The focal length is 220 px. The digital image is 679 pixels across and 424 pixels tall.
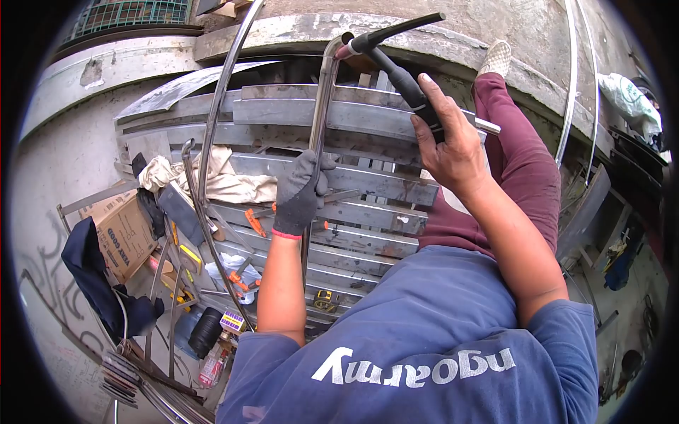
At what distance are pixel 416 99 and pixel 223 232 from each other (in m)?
0.623

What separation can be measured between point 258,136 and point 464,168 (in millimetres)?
388

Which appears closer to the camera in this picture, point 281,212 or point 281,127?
point 281,212

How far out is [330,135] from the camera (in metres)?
0.391

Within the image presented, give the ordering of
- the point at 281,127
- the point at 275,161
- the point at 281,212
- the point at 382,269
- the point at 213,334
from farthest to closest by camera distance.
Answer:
the point at 213,334, the point at 382,269, the point at 275,161, the point at 281,127, the point at 281,212

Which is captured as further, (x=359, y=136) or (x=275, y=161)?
(x=275, y=161)

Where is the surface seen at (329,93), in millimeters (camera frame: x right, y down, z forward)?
(-23, -184, 287)

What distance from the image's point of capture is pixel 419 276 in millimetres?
339

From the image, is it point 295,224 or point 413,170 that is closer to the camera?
point 295,224

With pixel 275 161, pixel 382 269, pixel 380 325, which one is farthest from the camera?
pixel 382 269

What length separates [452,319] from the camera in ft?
0.834

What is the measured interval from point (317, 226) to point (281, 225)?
5.31 inches

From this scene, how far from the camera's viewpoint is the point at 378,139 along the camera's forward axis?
0.379 m

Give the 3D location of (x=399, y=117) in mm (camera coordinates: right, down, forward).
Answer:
(85, -154, 305)

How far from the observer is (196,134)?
1.403 feet

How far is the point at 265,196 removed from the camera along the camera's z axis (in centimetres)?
48.0

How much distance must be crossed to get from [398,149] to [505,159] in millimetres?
379

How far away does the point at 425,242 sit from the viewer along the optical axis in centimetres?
54.0

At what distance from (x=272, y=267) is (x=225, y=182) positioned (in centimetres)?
25.7

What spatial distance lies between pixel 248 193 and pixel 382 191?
0.305m

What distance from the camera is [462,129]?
22.3 centimetres

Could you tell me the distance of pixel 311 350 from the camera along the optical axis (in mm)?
247

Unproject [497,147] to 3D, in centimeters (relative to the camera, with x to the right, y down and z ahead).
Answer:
(46.3, -21.3, 51.8)
